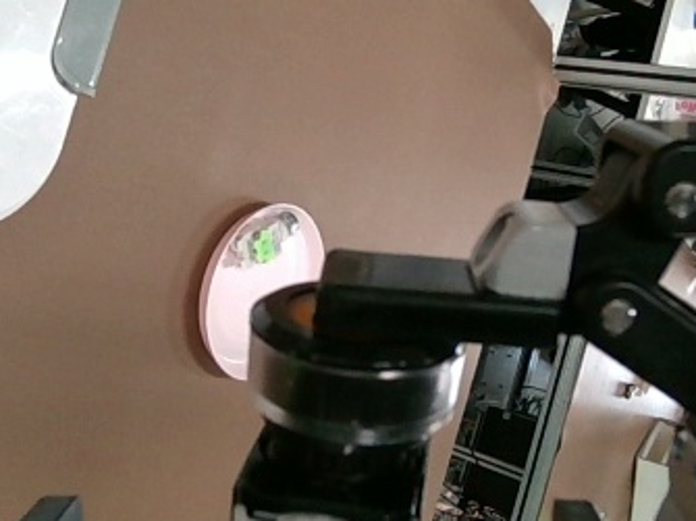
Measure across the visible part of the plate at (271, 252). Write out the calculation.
True size ≈ 16.7 cm
Edges: (206, 345), (304, 211)
Size in pixels = √((304 − 206)² + (345 − 211)²) = 166 px
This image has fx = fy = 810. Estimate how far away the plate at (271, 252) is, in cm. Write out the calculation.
Distance from the camera = focal length × true size / size in pixels = 810 × 16.7 / 166 = 81.5 cm
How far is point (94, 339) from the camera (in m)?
0.65
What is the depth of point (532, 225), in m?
0.16
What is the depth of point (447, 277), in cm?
16.8
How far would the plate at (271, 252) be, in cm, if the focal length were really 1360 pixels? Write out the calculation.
Distance from the camera = focal length × true size / size in pixels = 1360 × 16.7 / 166 = 136.8 cm
